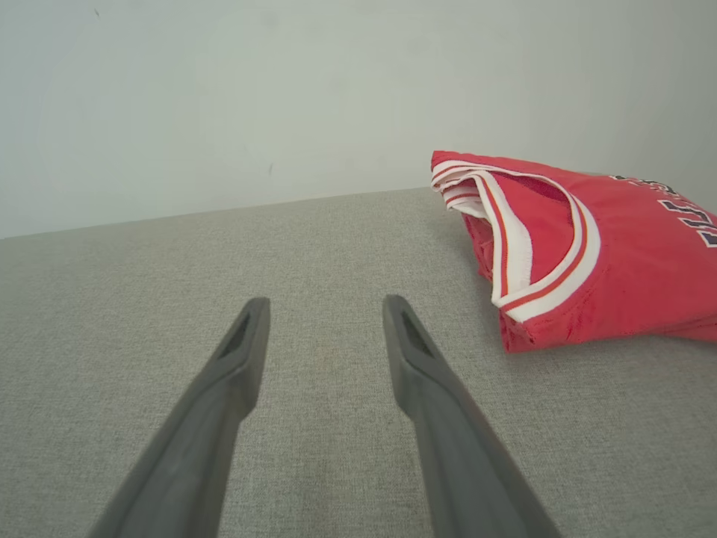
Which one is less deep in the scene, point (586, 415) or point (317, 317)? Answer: Point (586, 415) sits closer.
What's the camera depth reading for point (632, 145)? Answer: Depth: 60 cm.
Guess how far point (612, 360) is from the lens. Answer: Depth: 21 cm.
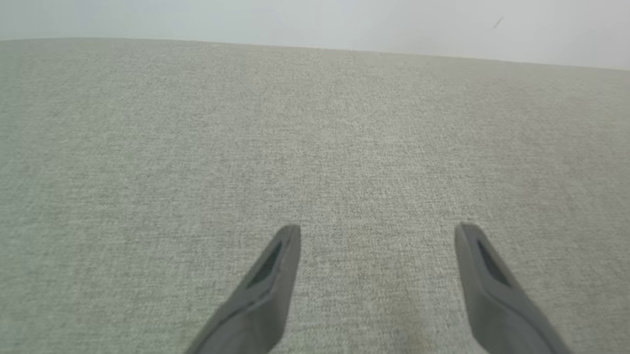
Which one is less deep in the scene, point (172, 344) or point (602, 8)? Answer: Point (172, 344) sits closer.
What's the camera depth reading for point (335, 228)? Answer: Depth: 16 cm.
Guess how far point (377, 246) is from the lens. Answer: Depth: 15 cm.
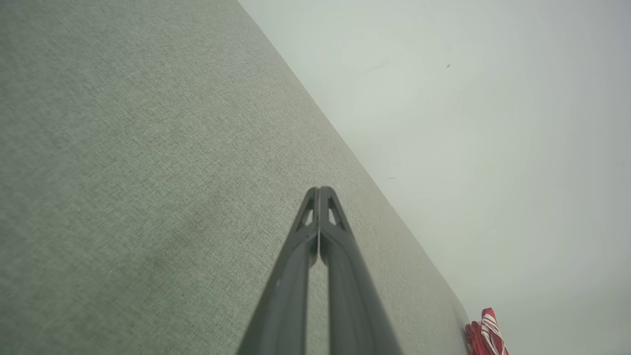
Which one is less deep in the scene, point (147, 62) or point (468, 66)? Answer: Point (147, 62) sits closer.
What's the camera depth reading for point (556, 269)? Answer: Depth: 73 cm.
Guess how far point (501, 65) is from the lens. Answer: Depth: 49 cm.
